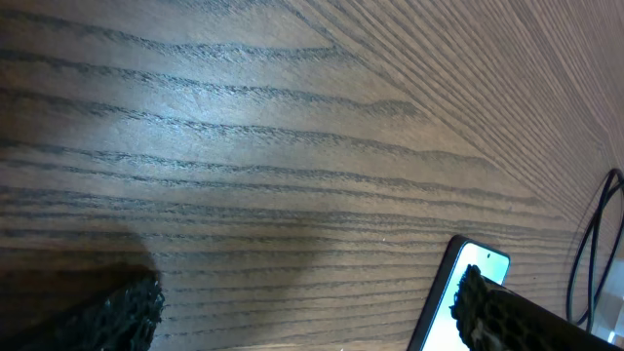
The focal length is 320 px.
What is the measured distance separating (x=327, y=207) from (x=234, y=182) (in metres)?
0.042

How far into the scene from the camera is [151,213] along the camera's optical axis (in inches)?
3.65

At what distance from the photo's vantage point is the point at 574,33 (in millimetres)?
230

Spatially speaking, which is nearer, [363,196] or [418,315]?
[363,196]

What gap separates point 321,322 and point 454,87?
133mm

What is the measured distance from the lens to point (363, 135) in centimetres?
13.3

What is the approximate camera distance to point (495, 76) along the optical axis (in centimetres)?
18.2

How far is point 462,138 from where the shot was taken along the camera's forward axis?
17.6cm

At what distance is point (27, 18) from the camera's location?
70 millimetres

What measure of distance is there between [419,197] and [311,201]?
6.9cm

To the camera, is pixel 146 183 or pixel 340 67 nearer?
pixel 146 183

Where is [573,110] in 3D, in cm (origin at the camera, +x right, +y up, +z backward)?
(21.7, 5.5, -26.0)

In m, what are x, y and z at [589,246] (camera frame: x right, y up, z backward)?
(0.334, -0.084, -0.379)

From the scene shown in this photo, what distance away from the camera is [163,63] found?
0.284ft

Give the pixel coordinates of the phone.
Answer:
(456, 292)

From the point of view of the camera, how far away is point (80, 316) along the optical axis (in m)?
0.065

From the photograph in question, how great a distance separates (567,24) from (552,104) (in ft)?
0.180

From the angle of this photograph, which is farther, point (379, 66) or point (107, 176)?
point (379, 66)
